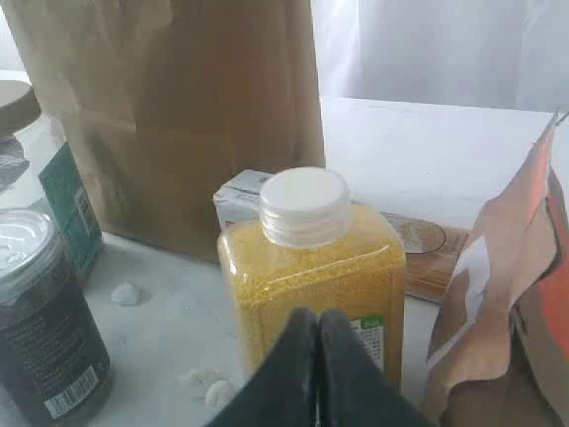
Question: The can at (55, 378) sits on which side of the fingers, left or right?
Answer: left

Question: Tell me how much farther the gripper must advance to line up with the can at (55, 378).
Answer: approx. 0.129 m

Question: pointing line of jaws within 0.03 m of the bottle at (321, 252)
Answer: yes

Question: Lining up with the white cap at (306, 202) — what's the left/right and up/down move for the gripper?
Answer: left by 0.002 m; up by 0.005 m

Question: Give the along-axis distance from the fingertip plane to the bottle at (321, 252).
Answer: approx. 0.092 m

